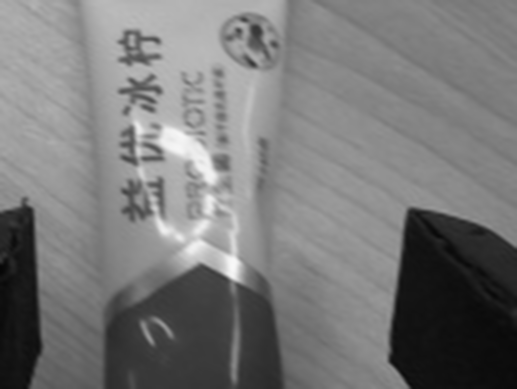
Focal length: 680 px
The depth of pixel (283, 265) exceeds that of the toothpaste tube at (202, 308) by 2.5 cm.
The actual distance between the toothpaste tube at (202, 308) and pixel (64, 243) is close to 3.7 cm.
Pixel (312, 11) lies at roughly 15.2 cm from the camera.
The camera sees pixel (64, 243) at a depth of 13.6 cm.
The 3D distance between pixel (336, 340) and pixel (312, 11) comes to 7.0 cm.
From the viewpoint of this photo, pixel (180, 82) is 12.7 cm away.
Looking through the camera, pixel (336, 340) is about 14.1 cm away.
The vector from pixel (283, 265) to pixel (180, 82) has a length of 4.3 cm.
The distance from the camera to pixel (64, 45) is 14.3 cm.
